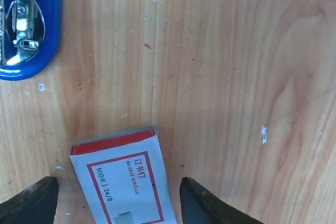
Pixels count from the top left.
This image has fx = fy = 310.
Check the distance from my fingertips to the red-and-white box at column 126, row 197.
0.007 m
